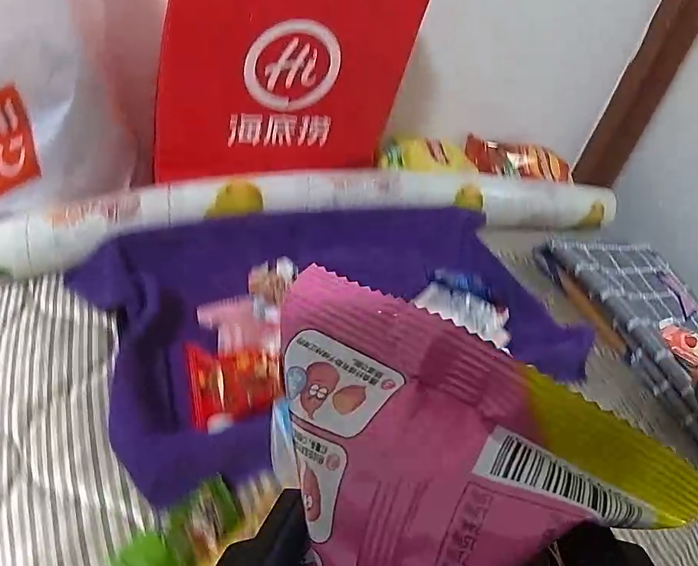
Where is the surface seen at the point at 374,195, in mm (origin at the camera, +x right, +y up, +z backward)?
(22, 83, -445)

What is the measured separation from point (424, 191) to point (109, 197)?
297mm

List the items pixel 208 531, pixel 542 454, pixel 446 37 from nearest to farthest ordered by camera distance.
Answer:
1. pixel 542 454
2. pixel 208 531
3. pixel 446 37

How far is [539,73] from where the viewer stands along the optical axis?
0.61 meters

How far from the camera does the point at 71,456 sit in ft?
0.77

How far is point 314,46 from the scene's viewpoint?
0.37 m

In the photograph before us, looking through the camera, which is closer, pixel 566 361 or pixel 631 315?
pixel 566 361

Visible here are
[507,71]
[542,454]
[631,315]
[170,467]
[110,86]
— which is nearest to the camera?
[542,454]

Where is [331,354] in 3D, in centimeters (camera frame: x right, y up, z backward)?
(-0.3, -1.3, -8.7)

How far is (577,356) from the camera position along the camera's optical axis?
35.6 centimetres

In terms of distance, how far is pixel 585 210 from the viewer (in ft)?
1.94

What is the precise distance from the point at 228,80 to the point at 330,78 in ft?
0.30

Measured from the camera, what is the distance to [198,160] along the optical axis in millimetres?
412

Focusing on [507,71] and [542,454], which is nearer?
[542,454]

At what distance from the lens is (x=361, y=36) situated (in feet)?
1.25

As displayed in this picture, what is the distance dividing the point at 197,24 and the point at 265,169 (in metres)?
0.16

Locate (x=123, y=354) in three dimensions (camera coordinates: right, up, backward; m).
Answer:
(-0.133, -0.035, -0.252)

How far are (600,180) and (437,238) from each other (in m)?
0.48

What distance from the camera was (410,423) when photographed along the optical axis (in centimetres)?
8.0

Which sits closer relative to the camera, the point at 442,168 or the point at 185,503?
the point at 185,503

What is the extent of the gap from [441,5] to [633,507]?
1.890ft

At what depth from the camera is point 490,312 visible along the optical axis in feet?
1.15

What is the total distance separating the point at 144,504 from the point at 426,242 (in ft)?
1.12
